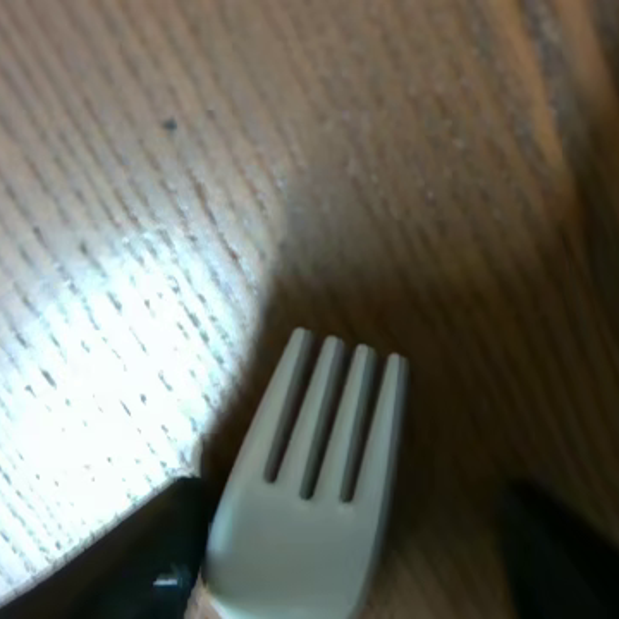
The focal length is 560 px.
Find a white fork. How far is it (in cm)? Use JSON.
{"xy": [294, 544], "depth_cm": 8.4}
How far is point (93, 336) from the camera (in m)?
0.091
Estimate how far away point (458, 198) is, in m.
0.084
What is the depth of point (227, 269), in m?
0.088
